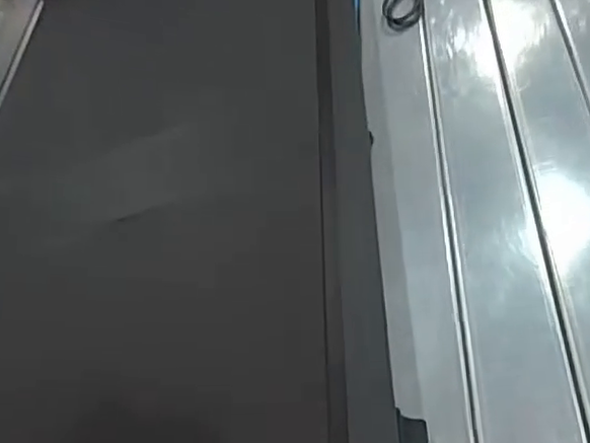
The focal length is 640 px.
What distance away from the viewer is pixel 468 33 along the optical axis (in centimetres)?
94.7

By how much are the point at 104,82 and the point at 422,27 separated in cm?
47.7

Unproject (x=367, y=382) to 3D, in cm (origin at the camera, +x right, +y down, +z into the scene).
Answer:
(6.2, 13.7, 54.8)

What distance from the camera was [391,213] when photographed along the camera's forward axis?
29.36 inches

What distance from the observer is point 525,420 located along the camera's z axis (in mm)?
569

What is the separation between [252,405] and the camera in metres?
0.550

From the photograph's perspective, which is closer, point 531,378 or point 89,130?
point 531,378

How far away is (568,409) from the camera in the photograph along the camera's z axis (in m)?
0.570

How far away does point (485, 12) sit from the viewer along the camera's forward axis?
38.46 inches

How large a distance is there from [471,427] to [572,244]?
24.2cm

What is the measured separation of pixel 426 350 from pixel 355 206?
16.2 cm

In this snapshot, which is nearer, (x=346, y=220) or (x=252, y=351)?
(x=252, y=351)

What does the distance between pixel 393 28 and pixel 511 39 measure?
179 millimetres

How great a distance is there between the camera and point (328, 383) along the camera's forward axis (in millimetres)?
547

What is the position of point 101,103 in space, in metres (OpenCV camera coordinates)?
(-0.219, -0.135, 0.756)

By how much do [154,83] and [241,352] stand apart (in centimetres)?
36.3

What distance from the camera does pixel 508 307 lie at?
64.6 cm

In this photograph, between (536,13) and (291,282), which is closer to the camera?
(291,282)

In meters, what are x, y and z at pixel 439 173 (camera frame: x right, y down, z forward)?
(0.177, -0.058, 0.771)

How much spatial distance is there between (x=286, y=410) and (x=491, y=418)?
0.190 meters

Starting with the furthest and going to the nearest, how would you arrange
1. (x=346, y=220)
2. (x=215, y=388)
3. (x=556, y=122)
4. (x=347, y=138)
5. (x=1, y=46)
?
1. (x=1, y=46)
2. (x=556, y=122)
3. (x=347, y=138)
4. (x=346, y=220)
5. (x=215, y=388)

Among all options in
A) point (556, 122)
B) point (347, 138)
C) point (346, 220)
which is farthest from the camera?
point (556, 122)

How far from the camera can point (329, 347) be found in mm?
570
